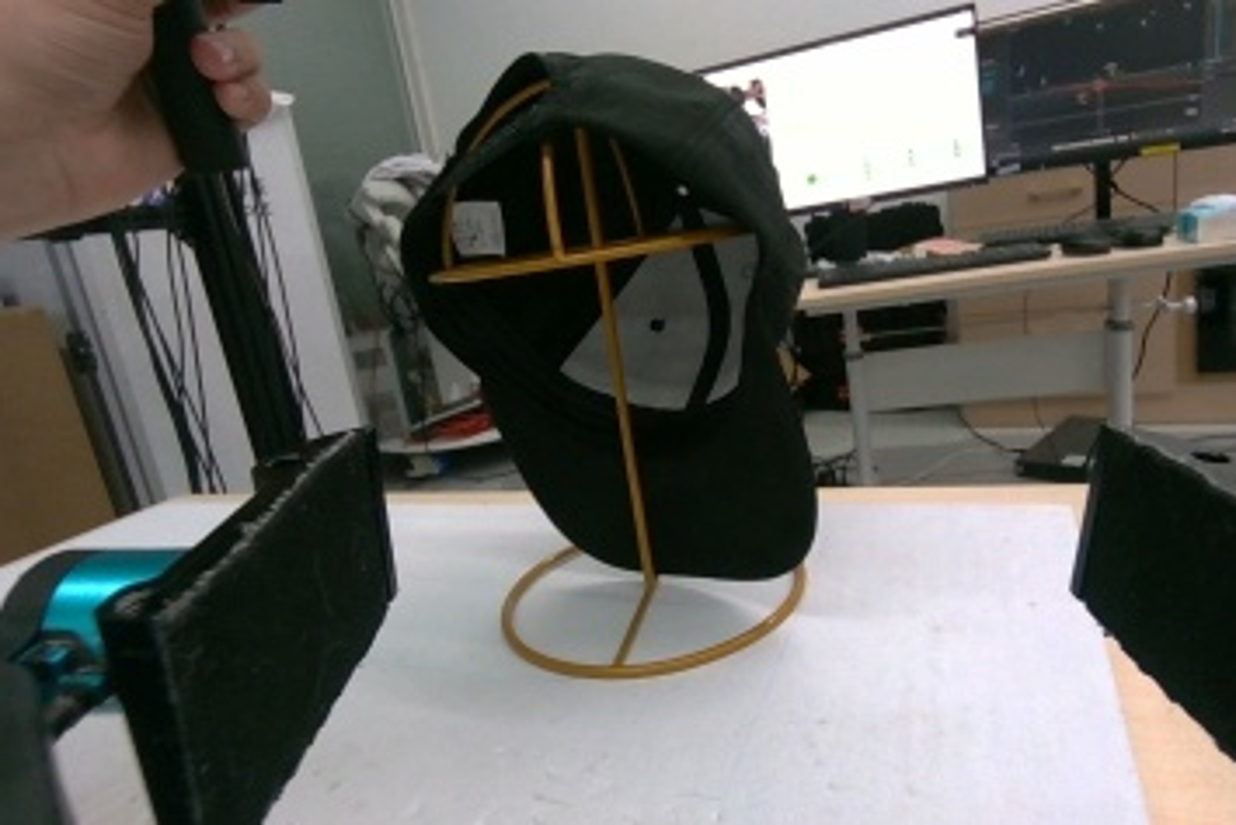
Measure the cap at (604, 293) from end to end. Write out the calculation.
Real size ≈ 24.6 cm
Endpoints: (592, 58), (618, 566)
Size in pixels = √((618 - 592)² + (566 - 58)²) = 509 px
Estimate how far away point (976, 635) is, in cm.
31.3
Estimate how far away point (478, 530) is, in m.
0.528
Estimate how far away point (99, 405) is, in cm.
167.3
